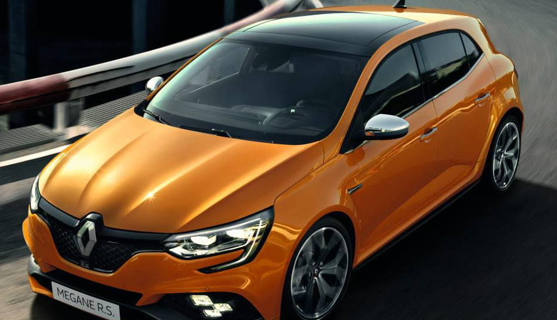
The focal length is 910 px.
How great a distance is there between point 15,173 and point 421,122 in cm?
354

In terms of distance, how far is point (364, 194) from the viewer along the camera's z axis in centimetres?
560

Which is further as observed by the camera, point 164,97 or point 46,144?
point 46,144

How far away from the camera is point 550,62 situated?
1262 centimetres

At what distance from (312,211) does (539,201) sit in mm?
3084

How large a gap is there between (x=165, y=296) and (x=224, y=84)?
6.55 ft

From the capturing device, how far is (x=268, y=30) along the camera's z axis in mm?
6651

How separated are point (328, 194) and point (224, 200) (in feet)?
2.14

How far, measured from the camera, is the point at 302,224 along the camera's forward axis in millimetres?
5025

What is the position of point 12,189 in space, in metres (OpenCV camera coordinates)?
(-2.16, 0.24, 7.37)

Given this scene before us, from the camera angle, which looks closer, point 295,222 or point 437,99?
point 295,222

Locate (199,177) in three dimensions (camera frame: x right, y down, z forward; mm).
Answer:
(-449, 102, 5168)

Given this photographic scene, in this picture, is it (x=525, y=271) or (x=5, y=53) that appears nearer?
(x=525, y=271)

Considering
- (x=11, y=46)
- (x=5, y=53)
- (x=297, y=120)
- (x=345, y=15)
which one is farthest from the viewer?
(x=5, y=53)

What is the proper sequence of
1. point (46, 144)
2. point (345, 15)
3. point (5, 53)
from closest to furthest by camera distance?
1. point (345, 15)
2. point (46, 144)
3. point (5, 53)

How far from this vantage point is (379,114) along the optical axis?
5706 millimetres

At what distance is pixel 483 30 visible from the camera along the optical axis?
762 cm

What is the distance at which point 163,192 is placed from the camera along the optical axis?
5066 millimetres

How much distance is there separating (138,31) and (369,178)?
1780 centimetres

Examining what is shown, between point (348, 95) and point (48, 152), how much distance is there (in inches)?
138

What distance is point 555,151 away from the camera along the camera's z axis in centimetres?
880

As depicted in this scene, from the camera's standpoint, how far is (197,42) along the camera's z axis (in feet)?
31.6

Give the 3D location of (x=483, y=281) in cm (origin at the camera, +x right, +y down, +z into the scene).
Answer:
(135, 80, 598)
